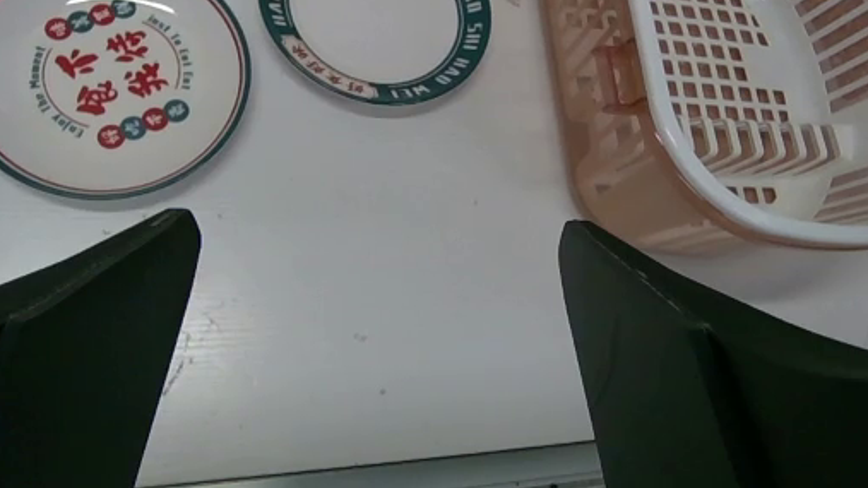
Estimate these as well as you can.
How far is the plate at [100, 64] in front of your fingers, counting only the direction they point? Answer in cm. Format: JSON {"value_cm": 27.9}
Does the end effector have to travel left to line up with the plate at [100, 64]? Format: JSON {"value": true}
